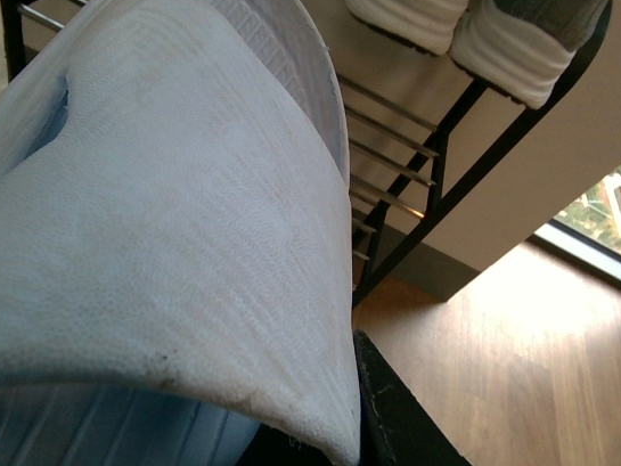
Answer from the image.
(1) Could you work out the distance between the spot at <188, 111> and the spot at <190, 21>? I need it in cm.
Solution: It's about 2.9 cm.
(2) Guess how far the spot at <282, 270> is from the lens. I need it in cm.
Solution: It's about 6.8 cm away.
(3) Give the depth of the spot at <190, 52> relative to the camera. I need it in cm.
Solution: About 8.7 cm.
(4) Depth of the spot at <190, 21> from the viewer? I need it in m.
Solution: About 0.093 m from the camera.
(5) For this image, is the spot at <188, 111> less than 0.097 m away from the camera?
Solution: Yes
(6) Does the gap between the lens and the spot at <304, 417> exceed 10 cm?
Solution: No
